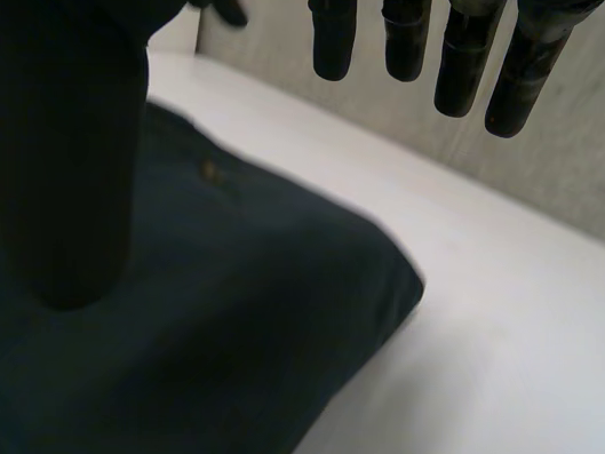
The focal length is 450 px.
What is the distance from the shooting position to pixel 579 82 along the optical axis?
21.16 inches

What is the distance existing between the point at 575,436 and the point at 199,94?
2.040 feet

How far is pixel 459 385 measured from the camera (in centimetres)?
27.0

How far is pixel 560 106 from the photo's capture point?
1.822 feet

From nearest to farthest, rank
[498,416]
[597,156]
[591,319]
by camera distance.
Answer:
[498,416]
[591,319]
[597,156]

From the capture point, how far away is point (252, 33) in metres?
0.842

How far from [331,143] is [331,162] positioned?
83mm

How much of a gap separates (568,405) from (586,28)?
1.495ft

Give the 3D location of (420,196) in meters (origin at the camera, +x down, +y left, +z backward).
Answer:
(-0.036, -0.139, -0.529)

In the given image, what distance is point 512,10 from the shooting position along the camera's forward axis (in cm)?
56.5

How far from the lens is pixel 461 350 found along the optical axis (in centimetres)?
29.8

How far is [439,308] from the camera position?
33.1 centimetres

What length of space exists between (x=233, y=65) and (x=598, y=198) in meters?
0.666

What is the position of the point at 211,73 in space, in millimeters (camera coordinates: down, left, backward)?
(-273, 163, -813)

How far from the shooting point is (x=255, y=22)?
83.0 cm

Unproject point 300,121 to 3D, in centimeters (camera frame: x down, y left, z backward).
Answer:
(-15.9, 0.3, -68.5)

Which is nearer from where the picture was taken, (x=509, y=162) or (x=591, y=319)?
(x=591, y=319)

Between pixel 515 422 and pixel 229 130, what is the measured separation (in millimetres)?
453

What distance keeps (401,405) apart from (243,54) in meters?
0.774

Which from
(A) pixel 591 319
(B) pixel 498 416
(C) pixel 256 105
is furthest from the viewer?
(C) pixel 256 105

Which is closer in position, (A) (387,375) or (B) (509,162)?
(A) (387,375)

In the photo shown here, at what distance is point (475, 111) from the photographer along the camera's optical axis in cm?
62.3

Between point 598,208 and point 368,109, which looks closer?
point 598,208
